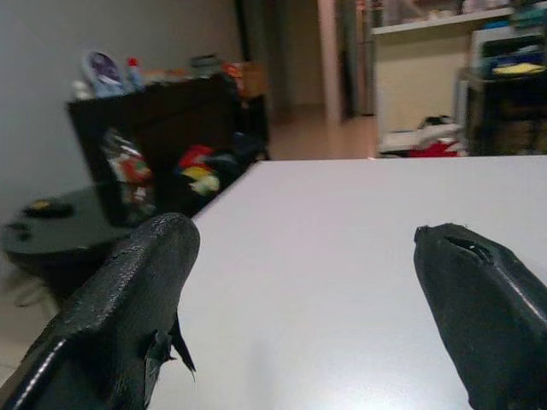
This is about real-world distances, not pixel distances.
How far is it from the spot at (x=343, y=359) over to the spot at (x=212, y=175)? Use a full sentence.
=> Going straight from the spot at (x=343, y=359) to the spot at (x=212, y=175) covers 104.2 centimeters.
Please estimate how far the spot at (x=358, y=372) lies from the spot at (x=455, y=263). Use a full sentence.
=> The distance of the spot at (x=358, y=372) from the spot at (x=455, y=263) is about 22.7 centimeters.
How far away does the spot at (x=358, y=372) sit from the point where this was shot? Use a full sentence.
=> The spot at (x=358, y=372) has a depth from the camera of 27.3 centimeters.
